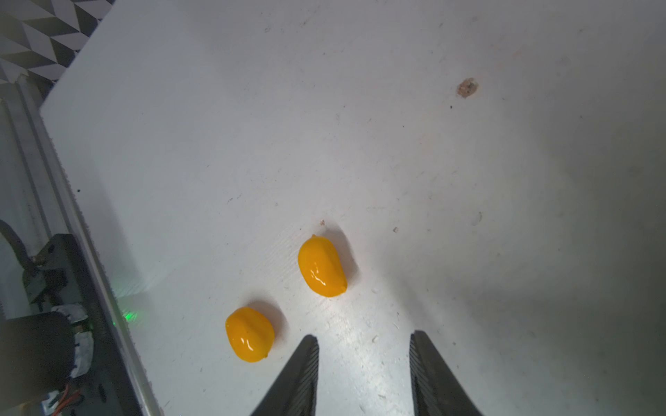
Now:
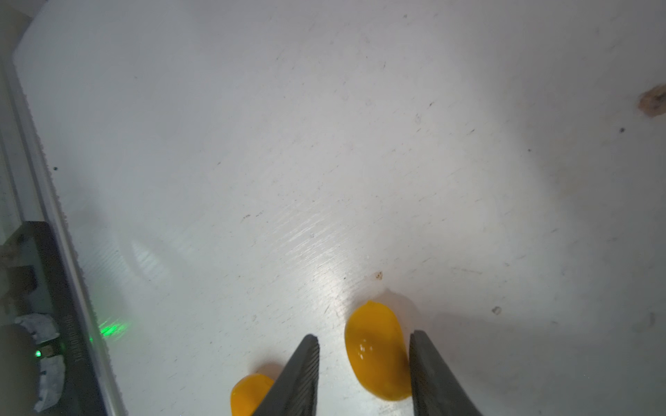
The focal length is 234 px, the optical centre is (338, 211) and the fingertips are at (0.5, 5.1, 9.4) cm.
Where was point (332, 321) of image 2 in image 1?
[294, 260]
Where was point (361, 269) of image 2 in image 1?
[310, 220]
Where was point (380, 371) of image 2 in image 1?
[325, 282]
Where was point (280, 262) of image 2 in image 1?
[255, 227]
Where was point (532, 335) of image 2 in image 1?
[416, 240]
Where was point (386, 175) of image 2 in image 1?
[321, 156]
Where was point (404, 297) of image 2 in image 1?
[339, 233]
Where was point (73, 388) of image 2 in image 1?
[100, 359]
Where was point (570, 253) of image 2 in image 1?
[432, 185]
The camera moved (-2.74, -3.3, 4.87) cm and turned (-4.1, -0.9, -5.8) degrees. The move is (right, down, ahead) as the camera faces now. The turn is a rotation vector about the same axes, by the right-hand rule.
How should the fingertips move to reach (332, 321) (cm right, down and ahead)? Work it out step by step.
In image 1: (294, 260)
Lens distortion: small
Corrected for the turn = (294, 260) rotated by (4.1, 0.9, 5.8) degrees = (294, 238)
Shift in y = 238 − 321 = -83 px
Pixels from centre = 238 − 211 = 27 px
Depth = (focal length × move down − pixels from centre × move ahead) / shift = (234 × (-3.3) − 27 × 4.87) / (-83) = (-772.2 − 131.49) / (-83) = -903.69 / (-83) = 10.9 cm
Right of the camera ≈ -0.3 cm
Down from the camera ≈ 4.8 cm
Offset = (right, down, depth) − fingertips = (-0.3, 4.8, 10.9) − (0.5, 5.1, 9.4) = (-0.8, -0.3, 1.5) cm
Between the fingers? maybe
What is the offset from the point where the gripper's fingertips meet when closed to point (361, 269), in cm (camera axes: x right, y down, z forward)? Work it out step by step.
In image 1: (310, 220)
Lens distortion: small
Corrected for the turn = (310, 220) rotated by (4.1, 0.9, 5.8) degrees = (314, 201)
Shift in y = 201 − 269 = -68 px
Pixels from centre = 201 − 211 = -10 px
Depth = (focal length × move down − pixels from centre × move ahead) / shift = (234 × (-3.3) − (-10) × 4.87) / (-68) = (-772.2 − (-48.7)) / (-68) = -723.5 / (-68) = 10.6 cm
Right of the camera ≈ 1.0 cm
Down from the camera ≈ 2.4 cm
Offset = (right, down, depth) − fingertips = (1.0, 2.4, 10.6) − (0.5, 5.1, 9.4) = (0.5, -2.7, 1.2) cm
Between the fingers? no
